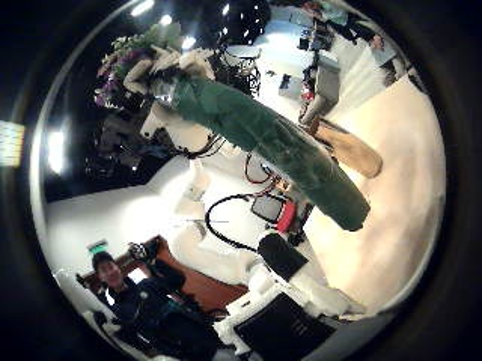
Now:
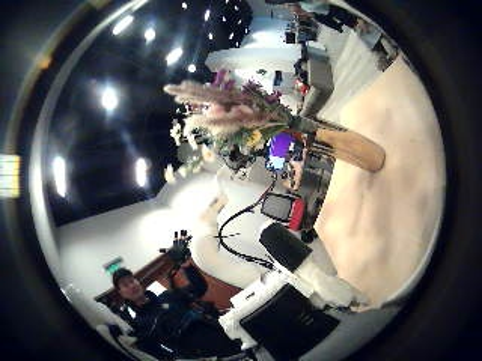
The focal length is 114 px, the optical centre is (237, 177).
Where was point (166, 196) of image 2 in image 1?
[157, 183]
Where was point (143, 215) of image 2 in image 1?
[132, 201]
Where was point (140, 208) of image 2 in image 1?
[130, 193]
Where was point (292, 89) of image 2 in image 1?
[298, 94]
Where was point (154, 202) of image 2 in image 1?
[144, 188]
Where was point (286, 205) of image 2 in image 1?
[277, 206]
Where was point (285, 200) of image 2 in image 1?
[276, 201]
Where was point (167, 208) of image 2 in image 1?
[157, 195]
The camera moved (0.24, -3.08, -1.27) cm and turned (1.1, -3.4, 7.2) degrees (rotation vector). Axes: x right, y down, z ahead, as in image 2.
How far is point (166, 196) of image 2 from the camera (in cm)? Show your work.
Same point in image 1: (157, 183)
Lens distortion: too large to triangulate
Depth by eye ≈ 256.1 cm
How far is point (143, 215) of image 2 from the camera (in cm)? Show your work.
Same point in image 1: (132, 201)
Lens distortion: too large to triangulate
Depth by eye ≈ 196.7 cm
